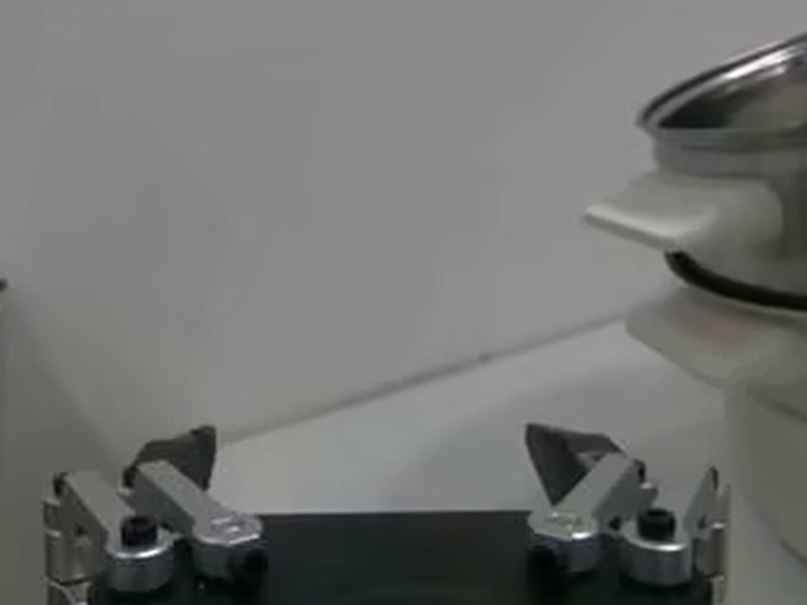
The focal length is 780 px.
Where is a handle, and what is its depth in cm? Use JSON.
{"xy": [729, 347], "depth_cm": 30.7}
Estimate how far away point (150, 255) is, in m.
0.71
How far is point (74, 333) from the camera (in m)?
0.74
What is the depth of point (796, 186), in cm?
26.9
